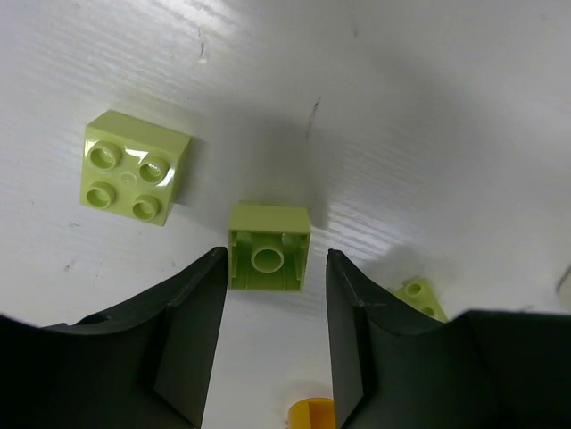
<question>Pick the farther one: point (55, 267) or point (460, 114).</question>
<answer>Point (55, 267).</answer>
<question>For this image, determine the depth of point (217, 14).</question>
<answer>About 0.115 m.</answer>
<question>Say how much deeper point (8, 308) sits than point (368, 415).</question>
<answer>About 0.108 m.</answer>
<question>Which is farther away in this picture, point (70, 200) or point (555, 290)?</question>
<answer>Point (555, 290).</answer>
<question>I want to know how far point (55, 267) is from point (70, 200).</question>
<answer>About 0.040 m.</answer>
